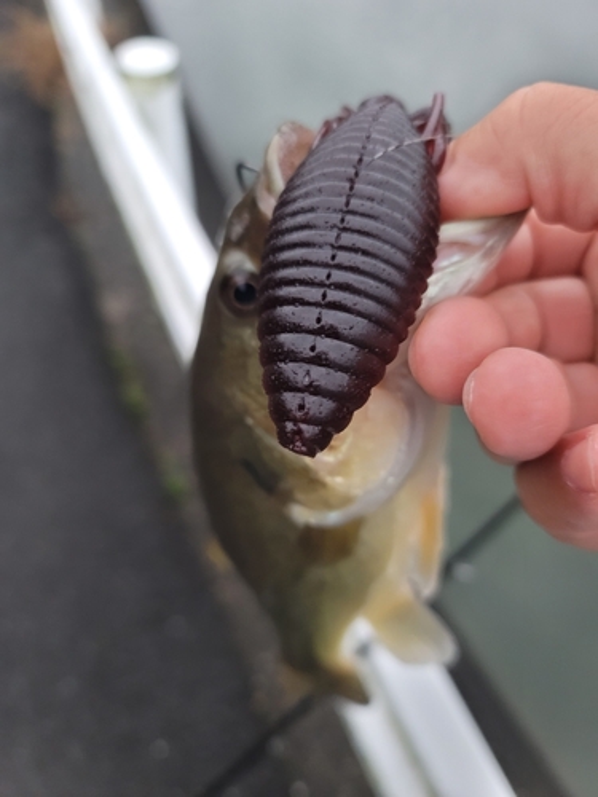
The fish at x=340, y=491 has a depth from the camera of twenty-seven centimetres.
Point x=364, y=435 and the dark purple fishing lure at x=348, y=266 differ in depth, and the closer of them is the dark purple fishing lure at x=348, y=266.
The segment joining the dark purple fishing lure at x=348, y=266 and the fish at x=340, y=491 has a length of eight centimetres.
Relative to the camera, point x=276, y=588 sits at a depth of thirty-one centimetres.
The camera sees point x=313, y=378 at a depth of twenty centimetres.
The Euclidean distance from point x=283, y=270 to point x=313, y=378 measures two centimetres.
Taking depth into account, point x=364, y=435 and point x=276, y=588 are seven centimetres apart.
